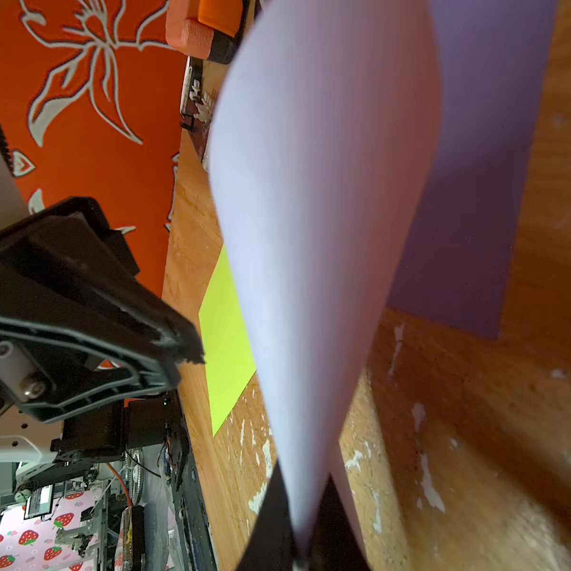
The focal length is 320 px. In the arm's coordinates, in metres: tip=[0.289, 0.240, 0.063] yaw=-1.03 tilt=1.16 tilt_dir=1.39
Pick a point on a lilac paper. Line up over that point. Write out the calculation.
Lilac paper: at (494, 34)
Going straight down, the gripper lands at: (416, 438)
Offset right in the image ~ 0.043 m
Offset up in the image ~ 0.127 m
Image right, in the arm's axes = (cos(yaw), sin(yaw)) = (cos(-1.03), sin(-1.03)) = (0.515, -0.857)
Image up, in the arm's axes = (-sin(yaw), cos(yaw)) = (0.857, 0.515)
Move = offset right * image right + offset up * image up = 0.043 * (0.515, -0.857) + 0.127 * (0.857, 0.515) = (0.131, 0.029) m
Goal = tip + move = (0.289, 0.240) + (0.131, 0.029) = (0.420, 0.269) m
Length of the move = sqrt(0.131**2 + 0.029**2) = 0.134 m
Lined up already (within 0.02 m)? 0.134 >= 0.02, so no
